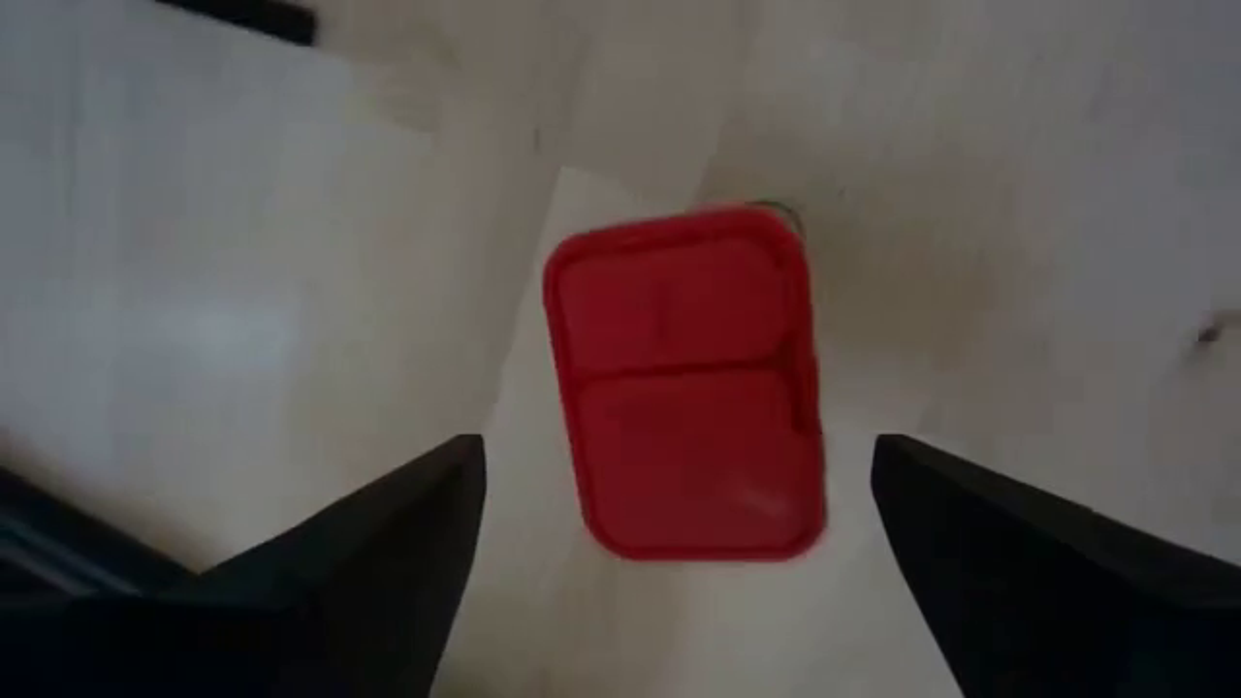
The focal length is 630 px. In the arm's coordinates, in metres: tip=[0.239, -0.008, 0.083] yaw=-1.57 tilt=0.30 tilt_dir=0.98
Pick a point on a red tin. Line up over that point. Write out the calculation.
Red tin: pixel (689, 384)
Spot straight below the gripper: (690, 447)
Offset right in the image: about 0.000 m
Offset up in the image: about 0.012 m
Image right, in the arm's axes = (cos(yaw), sin(yaw)) = (cos(-1.57), sin(-1.57)) = (0.001, -1.000)
Image up, in the arm's axes = (-sin(yaw), cos(yaw)) = (1.000, 0.001)
Move = offset right * image right + offset up * image up = 0.000 * (0.001, -1.000) + 0.012 * (1.000, 0.001) = (0.012, 0.000) m
New position = tip + move = (0.239, -0.008) + (0.012, 0.000) = (0.251, -0.008) m
Length of the move = sqrt(0.012^2 + 0.000^2) = 0.012 m
Lined up to begin with (within 0.02 m)? 0.012 < 0.02, so yes
